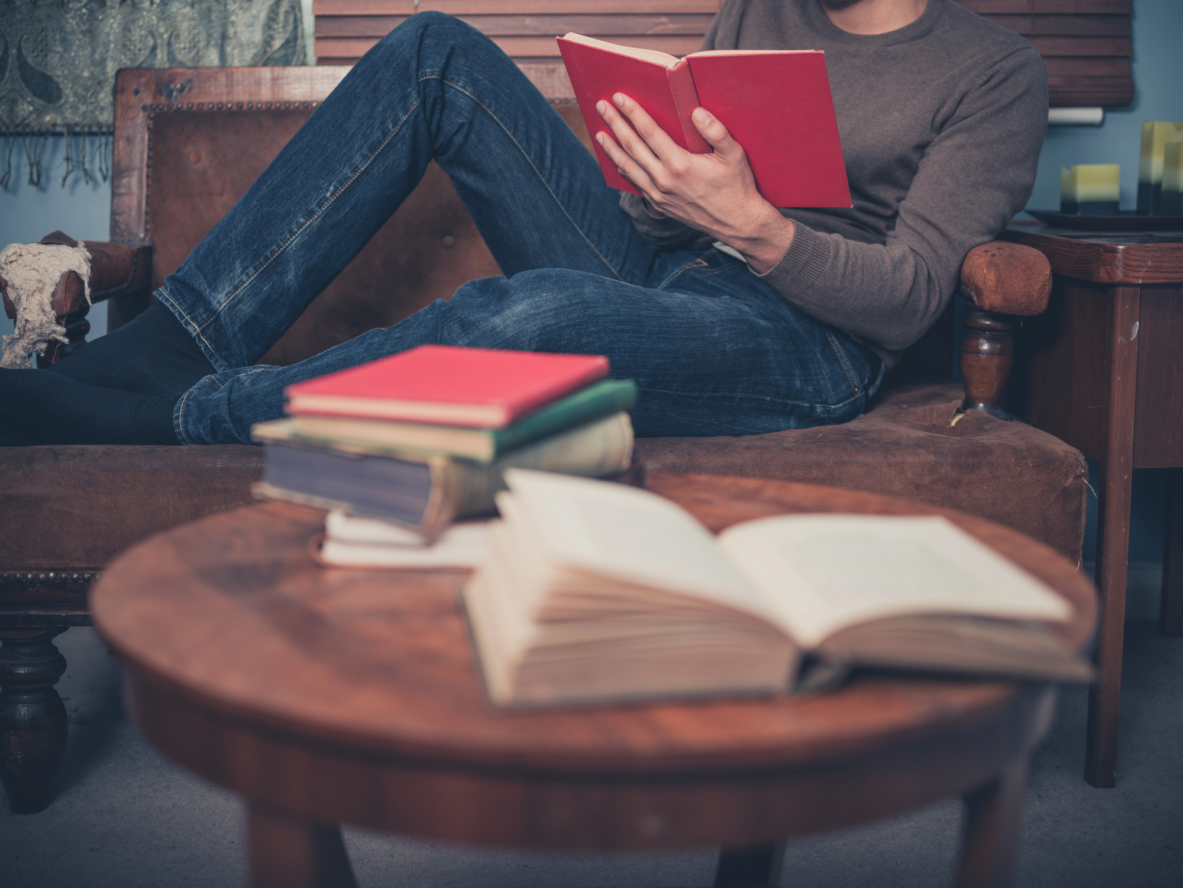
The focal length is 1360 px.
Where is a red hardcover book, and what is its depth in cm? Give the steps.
Pixel: (448, 386)
Opposite edges: (287, 398), (607, 374)
Apparent span = √((607 − 287)² + (398 − 374)²) = 321 px
Actual span ≈ 17.8 cm
Depth = focal length × actual span ÷ apparent span = 1360 × 17.8 ÷ 321 = 75.4 cm
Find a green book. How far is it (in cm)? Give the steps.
Pixel: (466, 436)
Opposite edges: (291, 436), (634, 402)
Apparent span = √((634 − 291)² + (436 − 402)²) = 345 px
Actual span ≈ 18.8 cm
Depth = focal length × actual span ÷ apparent span = 1360 × 18.8 ÷ 345 = 74.1 cm
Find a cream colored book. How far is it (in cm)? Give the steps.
Pixel: (738, 597)
Opposite edges: (464, 592), (1069, 611)
Apparent span = √((1069 − 464)² + (611 − 592)²) = 605 px
Actual span ≈ 27.9 cm
Depth = focal length × actual span ÷ apparent span = 1360 × 27.9 ÷ 605 = 62.7 cm
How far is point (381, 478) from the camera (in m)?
0.73
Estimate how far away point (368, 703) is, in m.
0.60
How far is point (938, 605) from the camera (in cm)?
61.9
